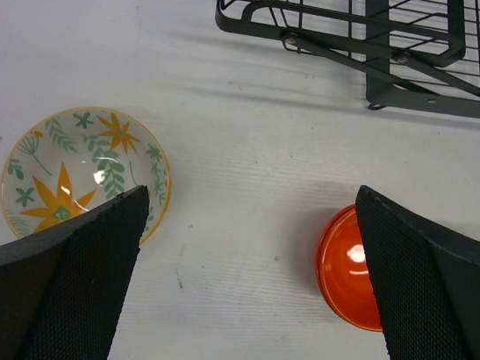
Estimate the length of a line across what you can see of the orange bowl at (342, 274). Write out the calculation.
Real size ≈ 9.1 cm
Edge pixels: (330, 221), (354, 324)
Apparent size = √((354 - 330)² + (324 - 221)²) = 106 px
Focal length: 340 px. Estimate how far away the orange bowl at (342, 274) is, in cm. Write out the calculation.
Distance from the camera = focal length × real size / apparent size = 340 × 9.1 / 106 = 29.2 cm
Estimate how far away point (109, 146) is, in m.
0.305
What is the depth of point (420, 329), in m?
0.087
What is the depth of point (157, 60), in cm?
35.1
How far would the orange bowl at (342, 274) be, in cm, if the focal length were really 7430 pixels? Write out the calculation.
Distance from the camera = focal length × real size / apparent size = 7430 × 9.1 / 106 = 637.9 cm
